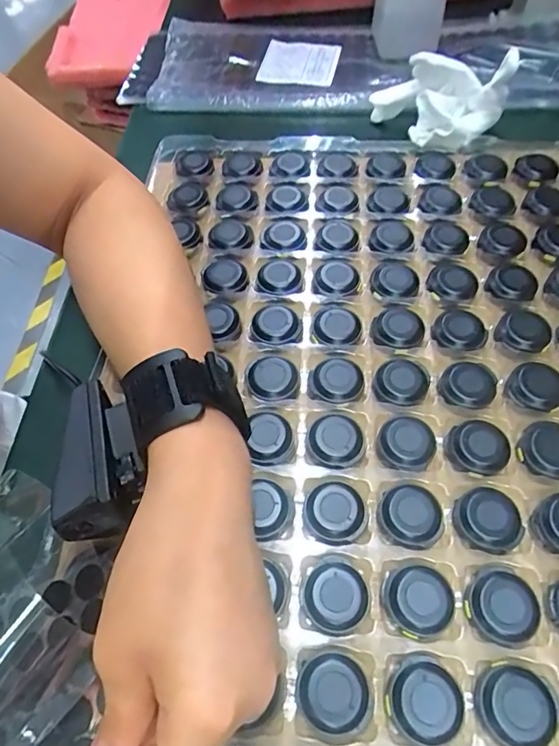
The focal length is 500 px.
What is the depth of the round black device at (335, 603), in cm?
22.0
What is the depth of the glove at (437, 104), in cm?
37.8
